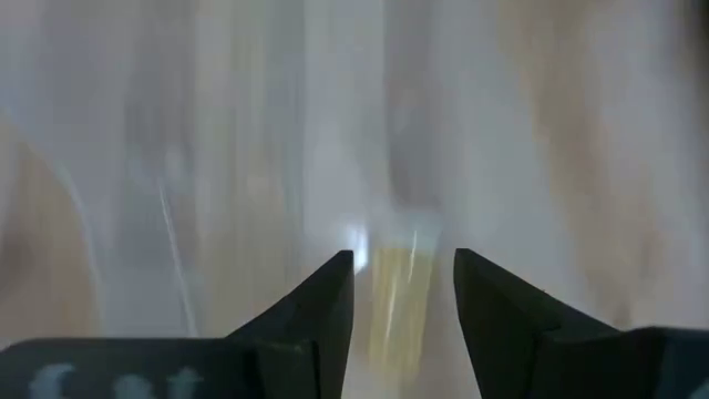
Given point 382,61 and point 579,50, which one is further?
point 579,50

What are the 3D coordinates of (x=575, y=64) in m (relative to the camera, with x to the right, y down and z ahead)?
(0.134, -0.083, 0.217)

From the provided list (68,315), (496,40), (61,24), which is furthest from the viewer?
(496,40)

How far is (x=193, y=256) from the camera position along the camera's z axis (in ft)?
0.530

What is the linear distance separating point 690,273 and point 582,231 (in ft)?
0.237

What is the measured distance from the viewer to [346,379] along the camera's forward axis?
6.42 inches

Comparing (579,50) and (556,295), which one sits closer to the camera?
(556,295)

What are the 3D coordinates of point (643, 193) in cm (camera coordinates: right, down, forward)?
(16.9, -0.5, 20.9)

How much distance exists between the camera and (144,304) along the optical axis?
15.5cm

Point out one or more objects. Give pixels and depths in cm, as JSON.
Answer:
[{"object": "pale bottle", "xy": [399, 298], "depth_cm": 17.4}]

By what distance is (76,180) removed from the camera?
0.159 meters

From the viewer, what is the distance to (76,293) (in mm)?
151

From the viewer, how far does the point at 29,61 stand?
6.47 inches

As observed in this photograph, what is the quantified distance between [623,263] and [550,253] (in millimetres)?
46

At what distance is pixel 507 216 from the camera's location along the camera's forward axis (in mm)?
191

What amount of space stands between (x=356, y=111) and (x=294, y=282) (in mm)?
91

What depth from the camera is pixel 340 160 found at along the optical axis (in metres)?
0.181

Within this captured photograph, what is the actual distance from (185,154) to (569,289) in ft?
0.681
